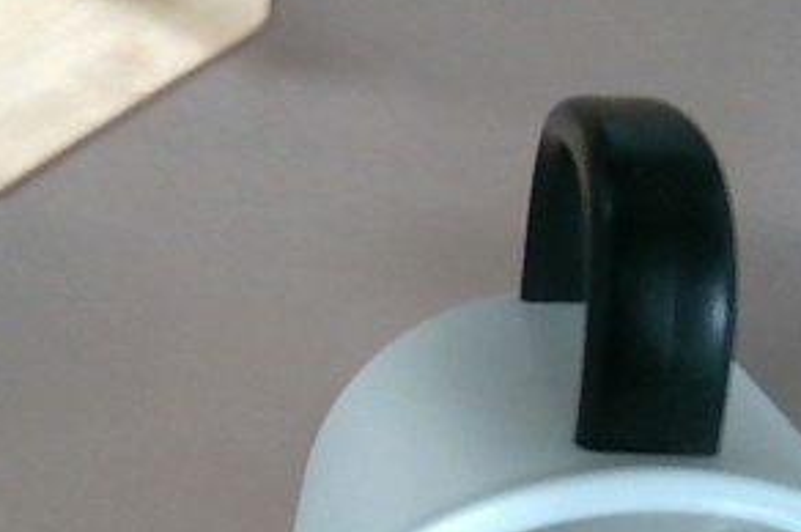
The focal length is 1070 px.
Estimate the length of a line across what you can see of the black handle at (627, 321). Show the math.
Actual size ≈ 4.0 cm
Edge pixels: (622, 450), (638, 99)
Size in the image = √((638 - 622)² + (450 - 99)²) = 351 px
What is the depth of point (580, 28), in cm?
44.2
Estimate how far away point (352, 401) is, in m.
0.16
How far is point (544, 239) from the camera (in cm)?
16.7
